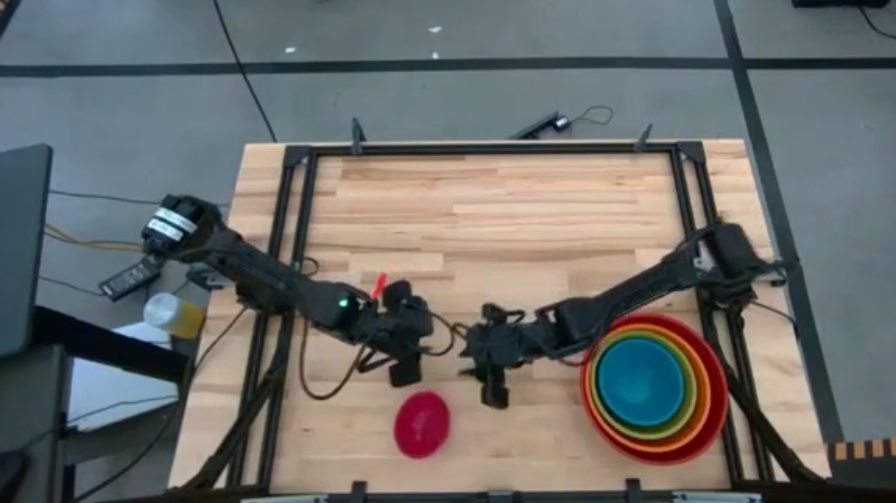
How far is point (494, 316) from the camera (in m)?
0.88
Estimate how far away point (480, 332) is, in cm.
80.8
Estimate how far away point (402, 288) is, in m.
0.91
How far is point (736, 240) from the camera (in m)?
0.68
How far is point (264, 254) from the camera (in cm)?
69.9
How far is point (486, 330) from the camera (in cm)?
81.5
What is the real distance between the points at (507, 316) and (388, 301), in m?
0.22
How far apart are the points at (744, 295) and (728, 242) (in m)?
0.26
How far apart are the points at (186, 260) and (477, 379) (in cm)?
47.3
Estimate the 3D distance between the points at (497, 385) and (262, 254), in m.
0.42
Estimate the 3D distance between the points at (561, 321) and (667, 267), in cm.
18.3
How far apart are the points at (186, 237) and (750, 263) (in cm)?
77.5
